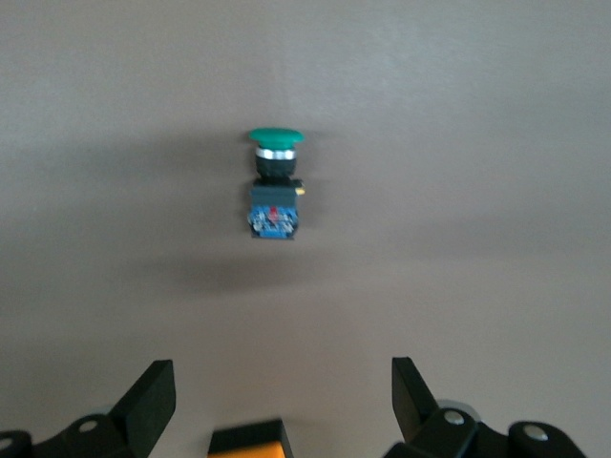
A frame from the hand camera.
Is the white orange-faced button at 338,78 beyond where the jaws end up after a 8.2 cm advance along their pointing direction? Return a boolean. This image doesn't seem to have a white orange-faced button in it.
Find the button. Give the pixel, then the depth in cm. 274,186, 26.2 cm
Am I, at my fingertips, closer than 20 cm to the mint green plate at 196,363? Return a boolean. This image doesn't seem to have a mint green plate in it.
